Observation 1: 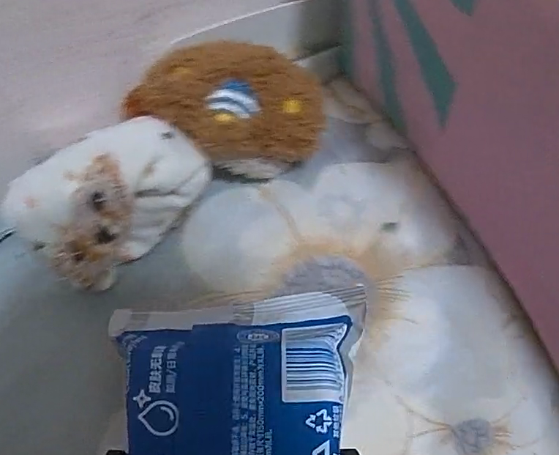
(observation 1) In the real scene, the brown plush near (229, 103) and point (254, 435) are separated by 4.3 inches, point to point.
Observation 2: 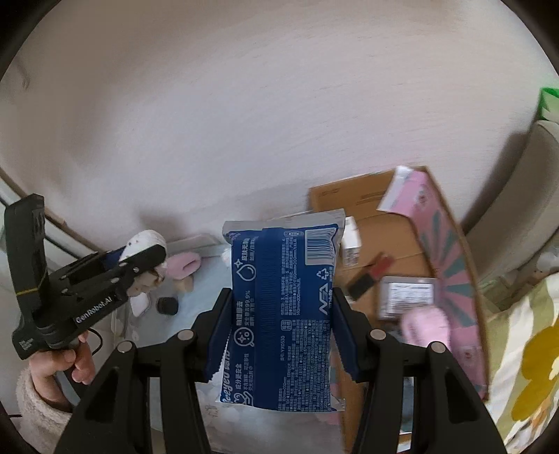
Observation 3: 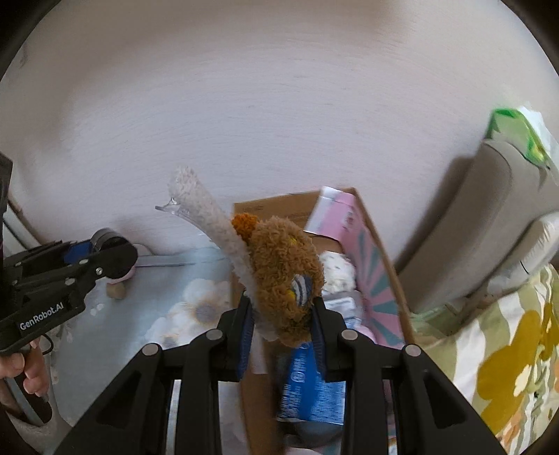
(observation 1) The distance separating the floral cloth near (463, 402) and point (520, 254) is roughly 2.0 inches.
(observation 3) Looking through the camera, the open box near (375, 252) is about 9.3 inches away.
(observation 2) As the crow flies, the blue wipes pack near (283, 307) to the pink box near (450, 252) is 8.7 inches.
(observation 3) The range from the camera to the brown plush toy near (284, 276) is 3.7 inches.
